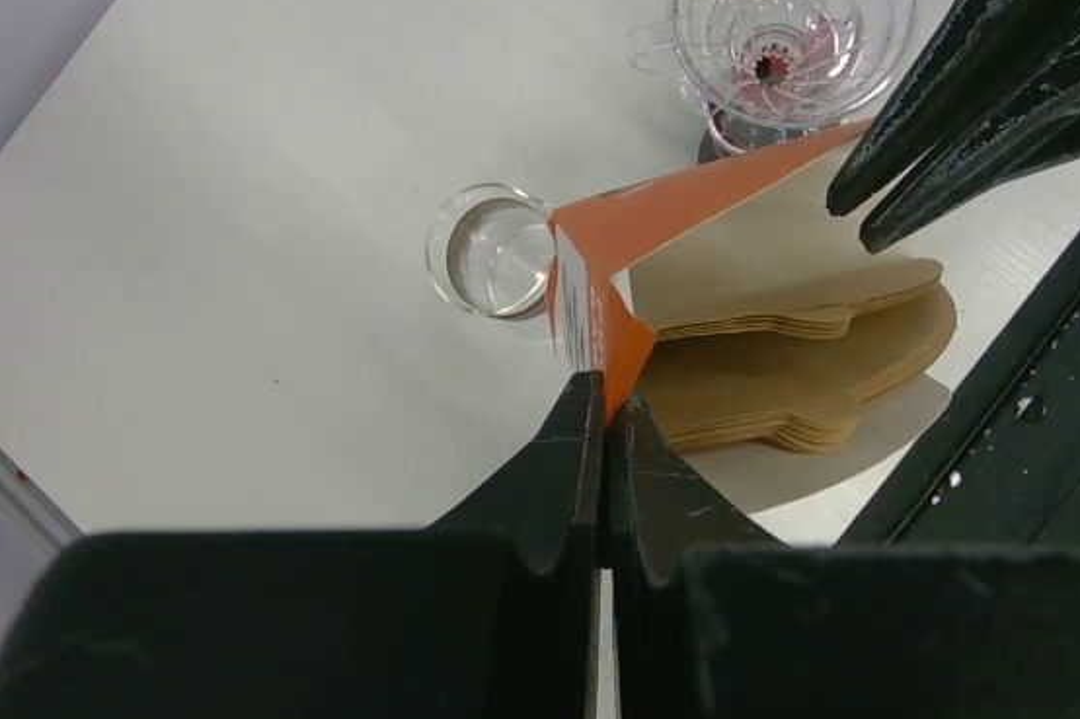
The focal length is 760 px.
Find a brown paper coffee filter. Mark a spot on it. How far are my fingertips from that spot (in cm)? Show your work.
Where the fingertips would meet: at (605, 401), depth ~ 14.9 cm
Brown paper coffee filter: at (782, 390), depth ~ 18.0 cm
Forward = object depth - fingertip depth = 18.0 - 14.9 = 3.1 cm
Right of the fingertips ~ 4.2 cm
Down from the fingertips ~ 0.2 cm
Total distance = sqrt(forward**2 + right**2 + down**2) = sqrt(3.1**2 + 4.2**2 + 0.2**2) = 5.2 cm
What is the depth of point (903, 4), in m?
0.318
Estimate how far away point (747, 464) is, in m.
0.173
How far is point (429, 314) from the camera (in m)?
0.554
